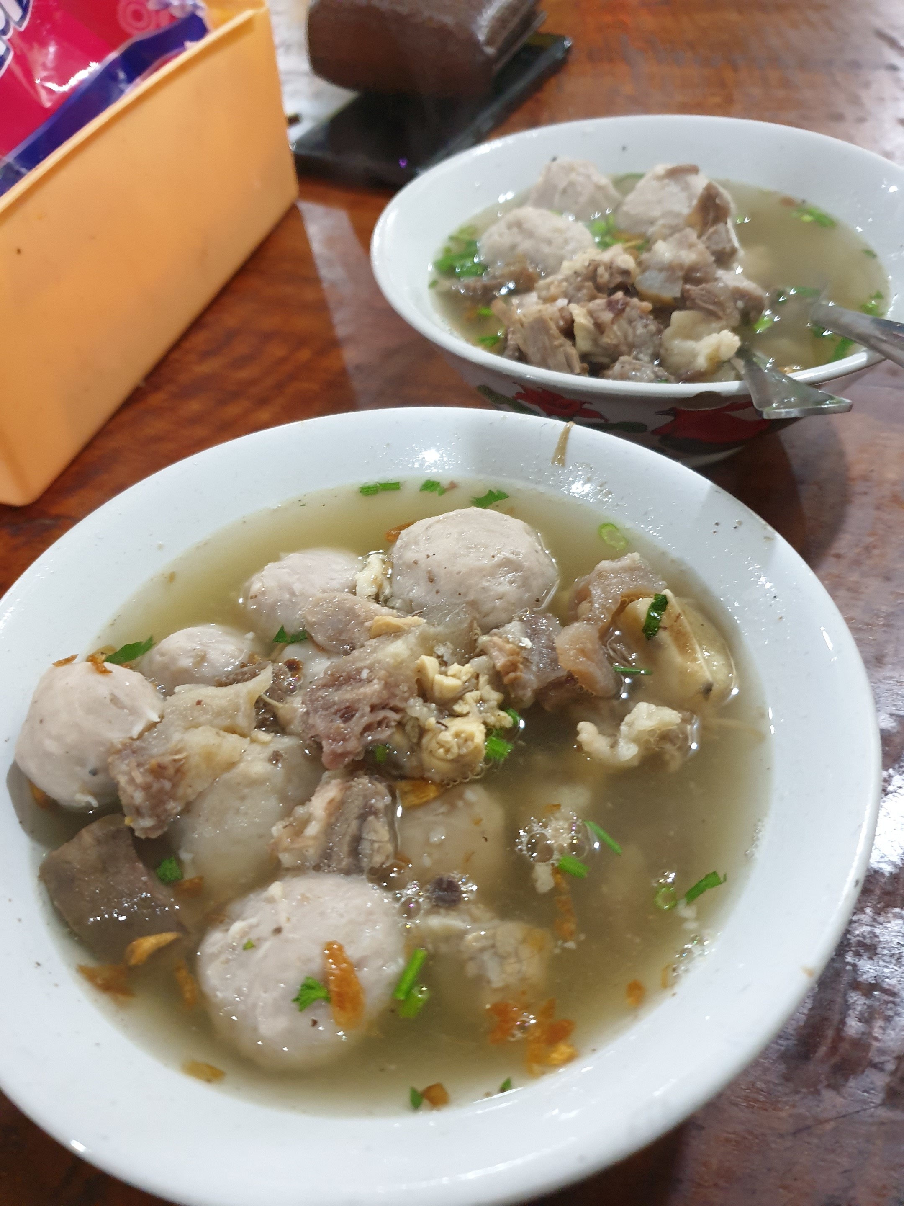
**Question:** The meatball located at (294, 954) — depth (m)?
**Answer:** About 0.193 m.

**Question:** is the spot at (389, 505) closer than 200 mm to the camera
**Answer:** no

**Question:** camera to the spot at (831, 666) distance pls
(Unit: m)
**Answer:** The camera is 0.206 m from the spot at (831, 666).

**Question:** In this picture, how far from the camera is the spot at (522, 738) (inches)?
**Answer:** Around 9.2 in.

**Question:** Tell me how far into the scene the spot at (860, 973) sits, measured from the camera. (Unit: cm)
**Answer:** Around 20.6 cm.

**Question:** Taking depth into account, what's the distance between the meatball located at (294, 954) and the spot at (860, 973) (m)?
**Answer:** I get 0.108 m.

